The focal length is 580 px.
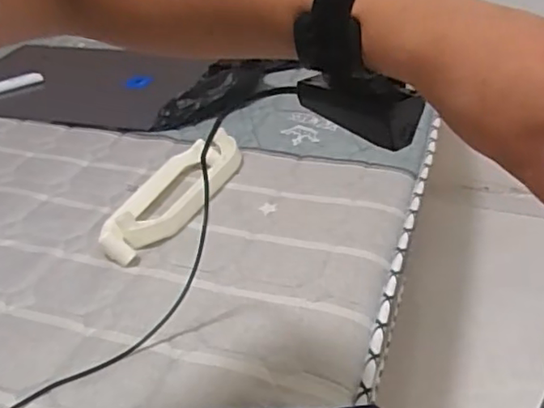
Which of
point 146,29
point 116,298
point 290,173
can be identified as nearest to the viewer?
point 146,29

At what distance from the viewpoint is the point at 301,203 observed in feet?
2.921

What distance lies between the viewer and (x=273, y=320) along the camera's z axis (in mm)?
701

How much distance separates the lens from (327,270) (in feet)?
2.501

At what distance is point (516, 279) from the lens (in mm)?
1270

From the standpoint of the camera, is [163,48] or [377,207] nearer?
[163,48]

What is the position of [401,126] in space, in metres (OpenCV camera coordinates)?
(0.068, -0.041, 0.309)

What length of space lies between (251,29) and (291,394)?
0.428m

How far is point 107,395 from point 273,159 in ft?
1.627

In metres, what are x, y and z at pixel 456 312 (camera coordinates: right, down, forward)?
(0.396, 0.231, 1.245)

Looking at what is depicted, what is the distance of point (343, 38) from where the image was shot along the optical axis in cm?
27.8

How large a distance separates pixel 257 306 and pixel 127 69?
0.746m

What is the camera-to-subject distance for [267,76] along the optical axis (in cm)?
122.3

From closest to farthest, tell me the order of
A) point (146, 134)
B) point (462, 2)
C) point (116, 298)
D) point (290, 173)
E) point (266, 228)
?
point (462, 2), point (116, 298), point (266, 228), point (290, 173), point (146, 134)

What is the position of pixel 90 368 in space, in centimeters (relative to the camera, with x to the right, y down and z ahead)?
(-20.5, 18.5, 65.5)

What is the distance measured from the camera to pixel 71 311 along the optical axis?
2.425ft

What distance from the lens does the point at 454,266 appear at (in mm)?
1350

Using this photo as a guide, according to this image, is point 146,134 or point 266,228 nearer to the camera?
point 266,228

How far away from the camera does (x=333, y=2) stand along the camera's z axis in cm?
27.7

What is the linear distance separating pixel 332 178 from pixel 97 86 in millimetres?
602

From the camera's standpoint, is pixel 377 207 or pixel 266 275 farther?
pixel 377 207

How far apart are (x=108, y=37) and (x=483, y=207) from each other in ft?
4.270

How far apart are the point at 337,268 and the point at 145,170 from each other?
15.95 inches
